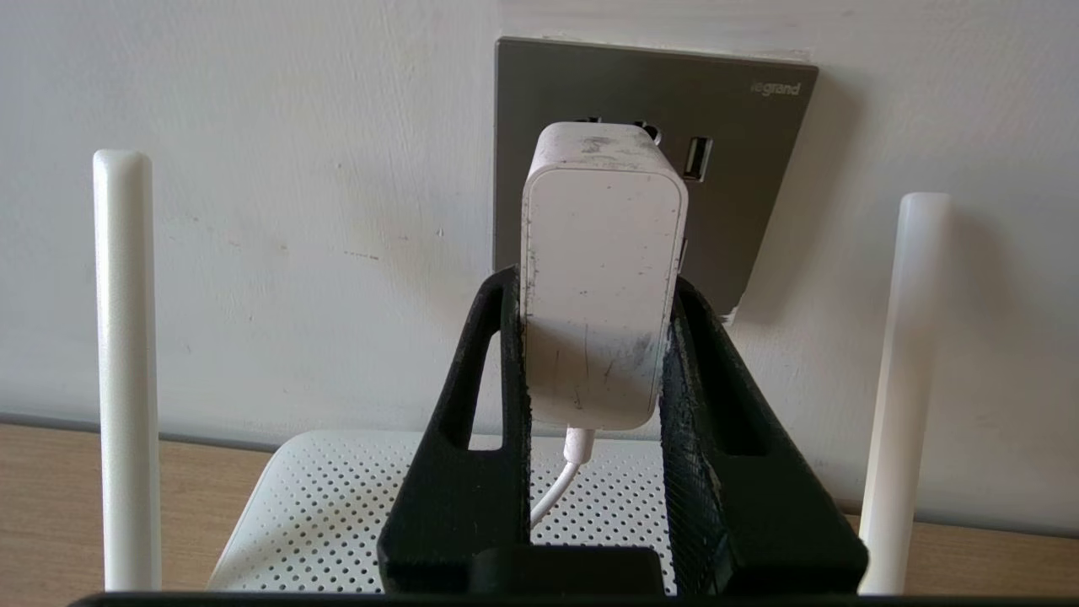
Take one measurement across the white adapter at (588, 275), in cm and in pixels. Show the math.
Real size: about 3.0 cm
Edge pixels: (521, 272), (676, 279)
Apparent size = sqrt((676 - 521)^2 + (279 - 272)^2) = 155 px
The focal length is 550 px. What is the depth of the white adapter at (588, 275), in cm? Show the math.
Depth = focal length * real size / apparent size = 550 * 3.0 / 155 = 10.6 cm
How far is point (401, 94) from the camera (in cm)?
17.8
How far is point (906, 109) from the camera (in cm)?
16.5
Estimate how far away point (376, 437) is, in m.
0.251
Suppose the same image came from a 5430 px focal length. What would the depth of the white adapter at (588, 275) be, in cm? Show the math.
Depth = focal length * real size / apparent size = 5430 * 3.0 / 155 = 105.1 cm
